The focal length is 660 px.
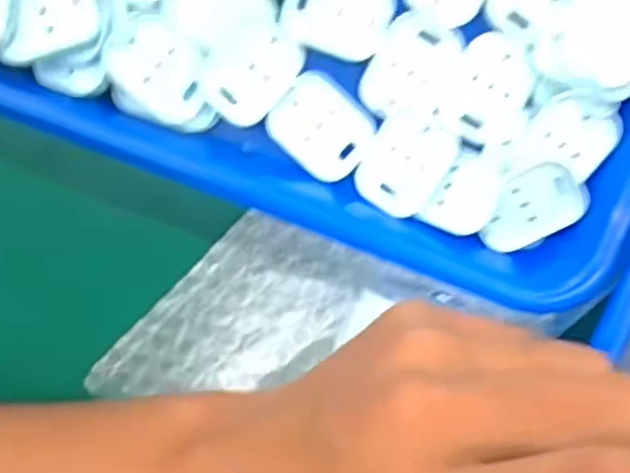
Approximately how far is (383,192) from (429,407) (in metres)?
0.120

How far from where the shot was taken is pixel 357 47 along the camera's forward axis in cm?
24.9

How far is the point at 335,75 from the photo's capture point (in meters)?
0.250

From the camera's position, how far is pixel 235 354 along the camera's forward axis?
0.890ft

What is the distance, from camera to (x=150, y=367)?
10.76 inches

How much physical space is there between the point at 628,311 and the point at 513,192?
0.059m

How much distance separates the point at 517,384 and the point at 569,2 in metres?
0.157

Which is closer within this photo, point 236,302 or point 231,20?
point 231,20

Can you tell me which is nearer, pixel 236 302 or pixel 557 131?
pixel 557 131

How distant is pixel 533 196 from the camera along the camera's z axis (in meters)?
0.247

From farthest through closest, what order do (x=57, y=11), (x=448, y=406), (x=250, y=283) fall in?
1. (x=250, y=283)
2. (x=57, y=11)
3. (x=448, y=406)

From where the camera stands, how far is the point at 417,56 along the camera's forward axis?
0.816ft

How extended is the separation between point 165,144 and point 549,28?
0.150 m

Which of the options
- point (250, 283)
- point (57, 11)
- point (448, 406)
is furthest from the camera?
point (250, 283)

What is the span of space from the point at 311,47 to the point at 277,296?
10.0 cm

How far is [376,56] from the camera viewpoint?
0.249m

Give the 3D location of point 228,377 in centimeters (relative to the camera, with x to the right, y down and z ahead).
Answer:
(-3.6, 5.9, 27.2)

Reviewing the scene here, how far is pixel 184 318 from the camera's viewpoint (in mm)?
269

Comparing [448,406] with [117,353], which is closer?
[448,406]

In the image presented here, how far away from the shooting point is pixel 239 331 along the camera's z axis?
0.271m

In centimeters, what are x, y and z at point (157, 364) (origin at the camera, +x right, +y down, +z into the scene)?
(-6.6, 5.3, 27.3)

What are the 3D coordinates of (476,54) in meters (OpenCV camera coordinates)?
(0.061, -0.069, 0.246)

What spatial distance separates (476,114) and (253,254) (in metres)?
0.103
